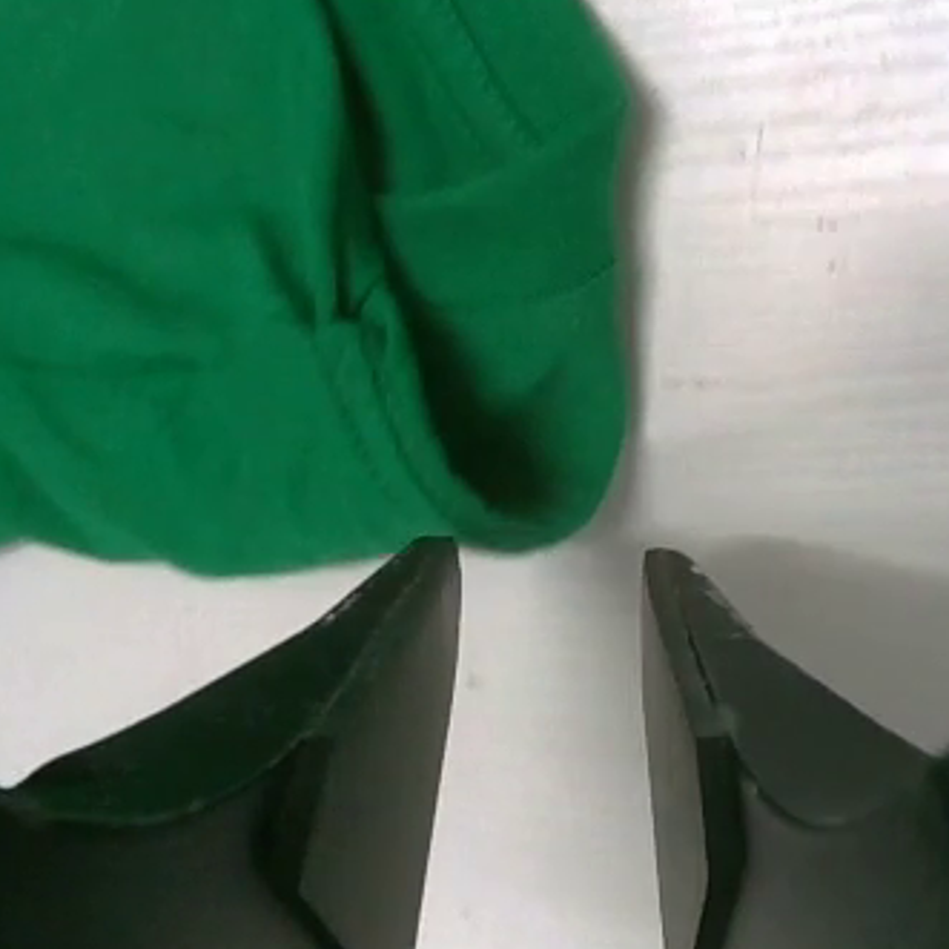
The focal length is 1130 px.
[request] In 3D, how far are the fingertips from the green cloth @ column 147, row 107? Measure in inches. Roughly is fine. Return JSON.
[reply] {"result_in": 4}
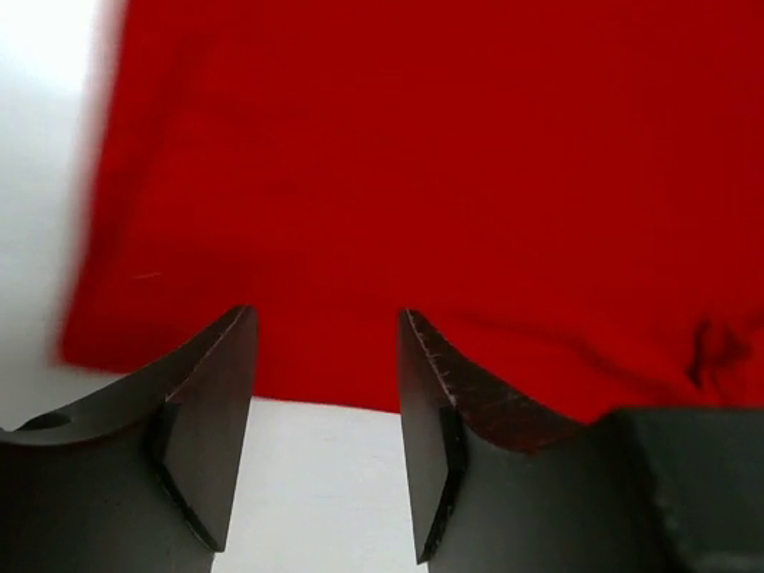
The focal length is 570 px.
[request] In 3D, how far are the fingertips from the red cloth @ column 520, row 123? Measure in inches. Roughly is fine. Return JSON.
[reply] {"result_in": 7}
